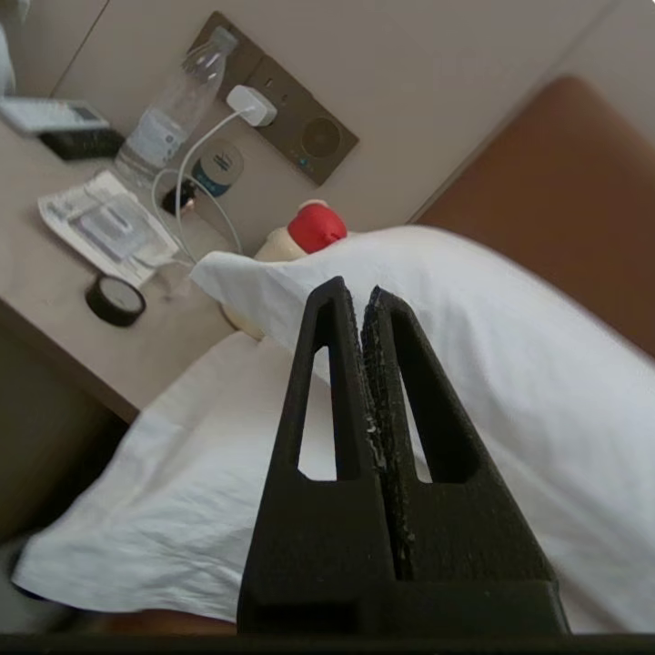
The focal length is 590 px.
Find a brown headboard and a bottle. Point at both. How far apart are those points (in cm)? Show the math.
Brown headboard: pixel (569, 196), depth ≈ 81.8 cm
Bottle: pixel (173, 116), depth ≈ 83.8 cm
Difference in the image plane ≈ 57.2 cm
Depth difference = 83.8 - 81.8 = 2.0 cm
Total distance = sqrt(difference in the image plane^2 + depth difference^2) = sqrt(57.2^2 + 2.0^2) = 57.2 cm
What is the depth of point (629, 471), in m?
0.496
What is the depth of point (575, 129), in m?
0.793
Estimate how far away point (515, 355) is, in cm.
50.5
